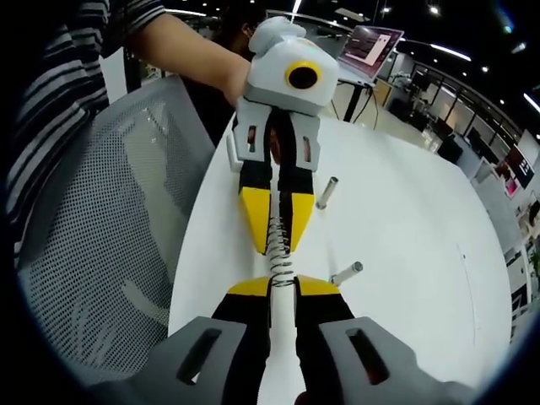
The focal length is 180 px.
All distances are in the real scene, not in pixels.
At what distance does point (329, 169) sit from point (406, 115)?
5351 millimetres

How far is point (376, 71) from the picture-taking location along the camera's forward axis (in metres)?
0.391

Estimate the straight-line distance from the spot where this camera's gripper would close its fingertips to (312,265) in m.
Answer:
0.095

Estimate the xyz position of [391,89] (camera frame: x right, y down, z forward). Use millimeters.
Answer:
(3177, -3053, 3449)

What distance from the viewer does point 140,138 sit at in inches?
6.98

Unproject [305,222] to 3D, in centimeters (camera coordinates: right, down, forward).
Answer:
(2.3, 1.8, 14.0)

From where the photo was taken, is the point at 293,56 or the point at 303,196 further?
the point at 303,196

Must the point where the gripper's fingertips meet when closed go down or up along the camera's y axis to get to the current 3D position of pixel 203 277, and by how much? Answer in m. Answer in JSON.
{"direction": "down", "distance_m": 0.027}

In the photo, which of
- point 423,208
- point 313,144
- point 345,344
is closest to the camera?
point 345,344

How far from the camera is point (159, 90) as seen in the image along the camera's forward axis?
189 mm

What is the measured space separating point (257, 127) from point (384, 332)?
0.509ft

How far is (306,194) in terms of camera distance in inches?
5.75

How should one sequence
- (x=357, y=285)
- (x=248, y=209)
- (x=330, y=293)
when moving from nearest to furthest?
(x=330, y=293) < (x=248, y=209) < (x=357, y=285)

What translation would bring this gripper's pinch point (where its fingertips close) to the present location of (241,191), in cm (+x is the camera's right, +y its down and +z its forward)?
(-2.9, -6.8, 0.4)

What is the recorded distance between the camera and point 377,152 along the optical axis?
1.414 ft

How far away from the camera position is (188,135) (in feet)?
0.879

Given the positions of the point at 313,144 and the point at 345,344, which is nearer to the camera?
the point at 345,344

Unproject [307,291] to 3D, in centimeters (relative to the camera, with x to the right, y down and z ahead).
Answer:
(1.6, 4.8, 8.4)

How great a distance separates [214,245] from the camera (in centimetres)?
20.8

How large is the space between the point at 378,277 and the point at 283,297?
0.137 m

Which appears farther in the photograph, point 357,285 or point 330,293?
point 357,285

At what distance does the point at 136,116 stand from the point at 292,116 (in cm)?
20.4

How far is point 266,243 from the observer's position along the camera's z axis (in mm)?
130

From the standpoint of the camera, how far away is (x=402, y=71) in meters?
3.184

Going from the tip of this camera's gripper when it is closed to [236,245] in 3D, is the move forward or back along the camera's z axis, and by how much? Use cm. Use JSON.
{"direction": "forward", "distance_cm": 8.7}

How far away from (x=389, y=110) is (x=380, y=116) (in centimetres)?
99.5

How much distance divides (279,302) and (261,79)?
216mm
